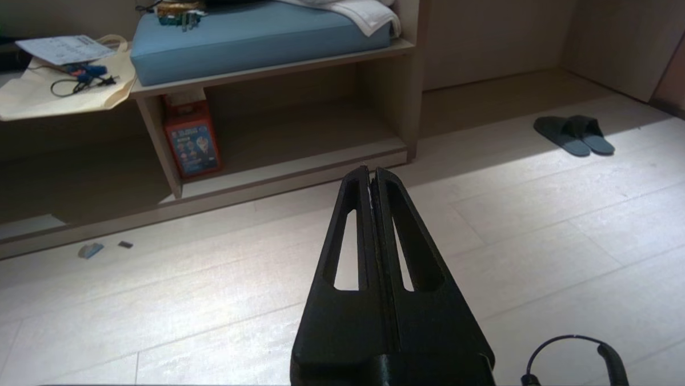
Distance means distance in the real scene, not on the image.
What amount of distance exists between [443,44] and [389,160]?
757mm

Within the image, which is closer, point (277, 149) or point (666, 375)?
point (666, 375)

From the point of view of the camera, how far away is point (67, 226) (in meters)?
1.061

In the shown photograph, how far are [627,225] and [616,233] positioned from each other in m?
0.054

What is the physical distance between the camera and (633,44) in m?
1.647

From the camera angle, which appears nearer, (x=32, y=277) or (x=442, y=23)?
(x=32, y=277)

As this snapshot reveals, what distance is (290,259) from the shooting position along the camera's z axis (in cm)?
103.0

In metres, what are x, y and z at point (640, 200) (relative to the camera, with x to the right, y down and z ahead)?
(0.939, 0.024, 1.173)

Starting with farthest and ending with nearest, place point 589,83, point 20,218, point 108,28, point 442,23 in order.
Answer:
point 589,83, point 442,23, point 108,28, point 20,218

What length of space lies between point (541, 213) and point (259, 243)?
858mm

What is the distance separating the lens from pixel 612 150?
4.532ft

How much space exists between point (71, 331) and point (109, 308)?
0.090 meters

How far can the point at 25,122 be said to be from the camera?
4.233 ft

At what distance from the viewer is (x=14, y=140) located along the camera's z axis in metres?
1.312

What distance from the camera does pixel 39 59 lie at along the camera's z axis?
103.3 centimetres

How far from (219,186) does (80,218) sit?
1.341ft

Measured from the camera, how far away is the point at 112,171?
1.253 m

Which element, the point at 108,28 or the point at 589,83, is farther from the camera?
the point at 589,83

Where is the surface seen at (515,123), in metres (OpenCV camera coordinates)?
(0.728, -0.293, 1.574)

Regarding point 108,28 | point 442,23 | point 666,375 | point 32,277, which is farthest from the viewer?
point 442,23

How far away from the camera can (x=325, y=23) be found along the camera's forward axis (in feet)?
3.376

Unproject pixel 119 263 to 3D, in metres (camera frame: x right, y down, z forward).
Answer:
(-0.630, 0.198, 1.036)

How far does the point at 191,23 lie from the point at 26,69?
0.472 metres
